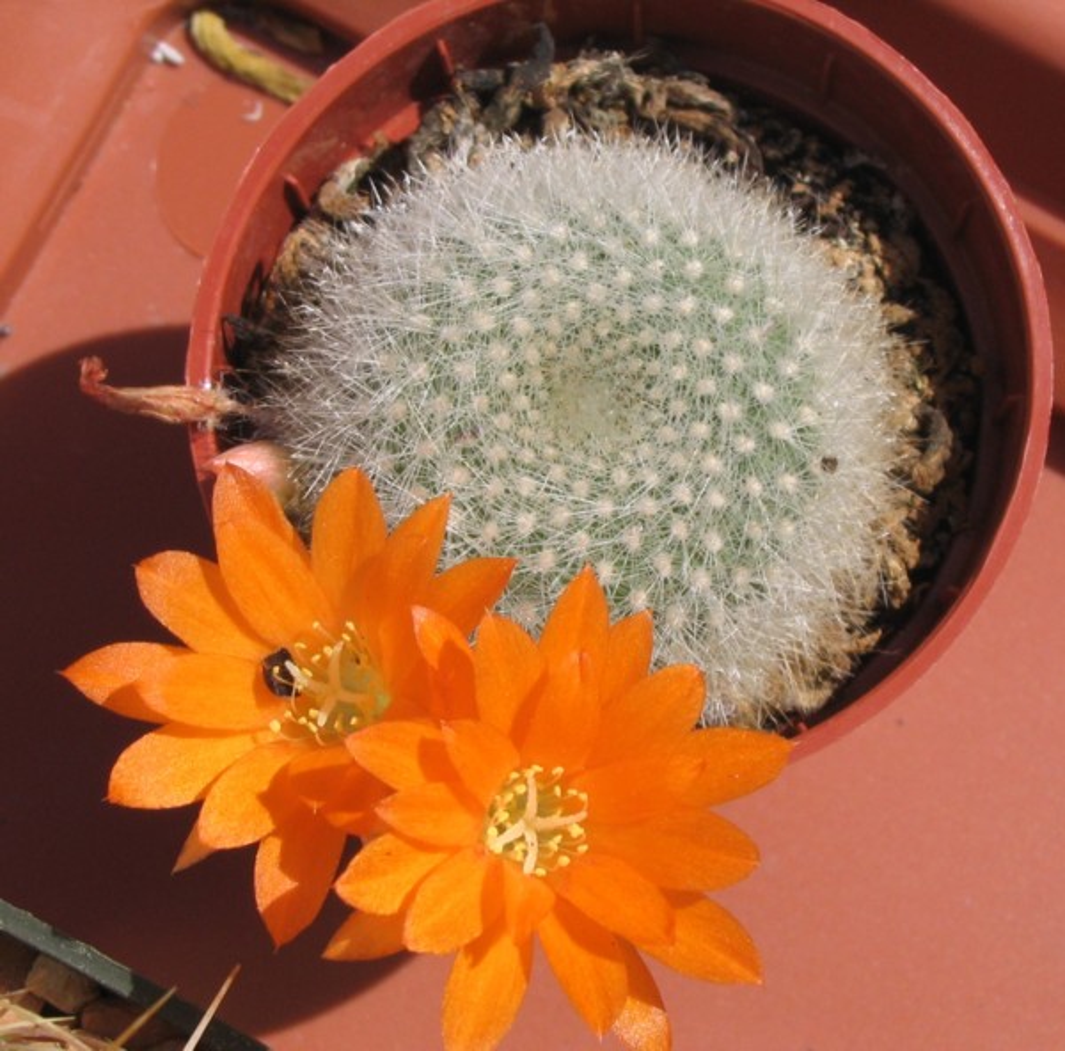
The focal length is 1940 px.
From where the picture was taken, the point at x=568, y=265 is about 0.166 m away.
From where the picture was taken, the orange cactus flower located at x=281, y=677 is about 0.159 m away.
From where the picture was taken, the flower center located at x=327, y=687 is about 0.158 m away.
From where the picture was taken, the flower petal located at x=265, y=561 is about 0.155 m away.
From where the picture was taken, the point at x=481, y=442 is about 0.163 m away.
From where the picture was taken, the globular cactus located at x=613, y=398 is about 0.164 m away.
